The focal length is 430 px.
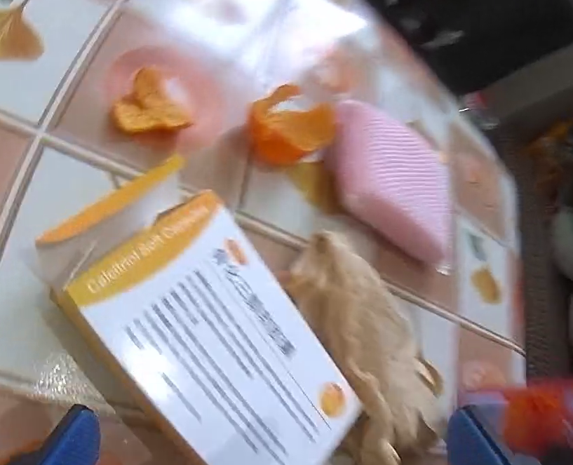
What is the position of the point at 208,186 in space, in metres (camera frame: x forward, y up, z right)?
(0.206, 0.023, -0.037)

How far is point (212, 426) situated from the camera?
0.447 ft

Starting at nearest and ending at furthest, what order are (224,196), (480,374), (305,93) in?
(224,196) → (305,93) → (480,374)

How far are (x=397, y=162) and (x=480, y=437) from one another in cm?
19.8

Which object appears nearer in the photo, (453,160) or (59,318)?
(59,318)

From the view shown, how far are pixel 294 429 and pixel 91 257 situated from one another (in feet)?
0.33

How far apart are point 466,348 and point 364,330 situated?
0.16 meters

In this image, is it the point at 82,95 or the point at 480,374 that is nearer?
the point at 82,95

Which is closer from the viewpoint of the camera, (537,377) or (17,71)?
(17,71)

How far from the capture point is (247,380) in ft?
0.49

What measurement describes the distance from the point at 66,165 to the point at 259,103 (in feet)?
0.34

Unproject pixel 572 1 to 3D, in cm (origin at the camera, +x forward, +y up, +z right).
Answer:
(79.6, 61.5, 71.9)

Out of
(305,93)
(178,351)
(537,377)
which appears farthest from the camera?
(537,377)

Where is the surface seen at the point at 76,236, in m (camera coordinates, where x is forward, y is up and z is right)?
(0.140, 0.000, -0.074)

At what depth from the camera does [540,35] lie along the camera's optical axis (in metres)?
0.96

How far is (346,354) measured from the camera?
18.9 centimetres

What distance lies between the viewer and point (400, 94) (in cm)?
35.7

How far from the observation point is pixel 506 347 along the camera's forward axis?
353 mm

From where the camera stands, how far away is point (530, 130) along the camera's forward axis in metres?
0.94

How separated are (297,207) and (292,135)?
4.0 cm

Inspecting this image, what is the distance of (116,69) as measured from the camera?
0.19 metres

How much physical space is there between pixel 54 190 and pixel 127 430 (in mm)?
100

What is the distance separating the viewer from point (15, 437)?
0.12m
